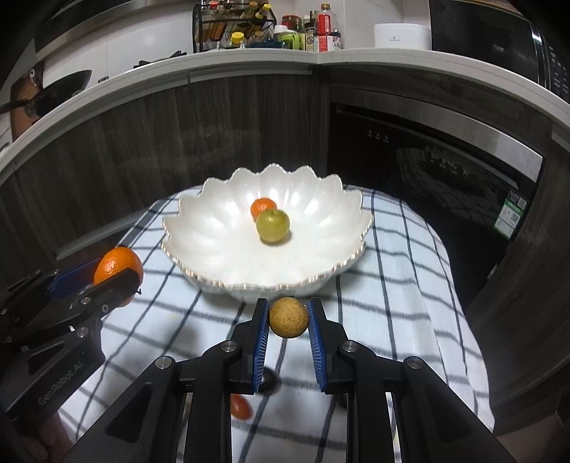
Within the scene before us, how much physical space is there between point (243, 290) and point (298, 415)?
0.412 ft

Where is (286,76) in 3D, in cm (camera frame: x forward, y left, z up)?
(49.4, 0.4, 48.5)

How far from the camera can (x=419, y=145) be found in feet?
1.24

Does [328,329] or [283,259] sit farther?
[283,259]

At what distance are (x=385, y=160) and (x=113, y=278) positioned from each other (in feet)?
1.87

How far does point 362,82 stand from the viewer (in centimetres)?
42.9

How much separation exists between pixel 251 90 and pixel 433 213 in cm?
55.4

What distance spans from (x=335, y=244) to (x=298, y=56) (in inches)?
21.60

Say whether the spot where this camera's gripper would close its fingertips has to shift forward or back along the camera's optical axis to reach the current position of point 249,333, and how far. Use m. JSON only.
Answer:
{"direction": "back", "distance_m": 0.039}

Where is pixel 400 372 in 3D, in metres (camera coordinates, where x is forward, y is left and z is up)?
(0.064, -0.042, -0.048)

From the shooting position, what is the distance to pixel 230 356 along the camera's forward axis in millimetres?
72

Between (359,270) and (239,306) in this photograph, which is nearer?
(239,306)

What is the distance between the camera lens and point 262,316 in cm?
10.2

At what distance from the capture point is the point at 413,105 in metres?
0.34

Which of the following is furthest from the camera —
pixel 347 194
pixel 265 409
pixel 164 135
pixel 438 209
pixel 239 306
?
pixel 164 135

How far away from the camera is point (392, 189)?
50.5 centimetres

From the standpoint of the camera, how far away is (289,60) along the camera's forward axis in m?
0.45

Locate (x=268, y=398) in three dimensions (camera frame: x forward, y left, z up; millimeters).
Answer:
(165, 18, -140)

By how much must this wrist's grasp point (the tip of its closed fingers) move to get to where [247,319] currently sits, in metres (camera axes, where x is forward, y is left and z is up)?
(0.106, 0.047, -0.047)

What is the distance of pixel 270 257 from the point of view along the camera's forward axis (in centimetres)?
30.1

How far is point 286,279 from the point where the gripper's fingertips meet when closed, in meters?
0.14

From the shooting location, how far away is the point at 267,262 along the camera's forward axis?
294mm

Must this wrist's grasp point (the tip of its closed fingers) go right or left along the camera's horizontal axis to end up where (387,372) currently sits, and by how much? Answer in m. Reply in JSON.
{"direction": "right", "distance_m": 0.035}

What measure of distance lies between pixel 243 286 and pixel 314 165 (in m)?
0.65

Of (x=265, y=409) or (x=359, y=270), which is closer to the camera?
(x=265, y=409)

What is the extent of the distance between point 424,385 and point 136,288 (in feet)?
0.54

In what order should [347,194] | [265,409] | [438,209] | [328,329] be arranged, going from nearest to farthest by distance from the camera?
[328,329] < [265,409] < [347,194] < [438,209]
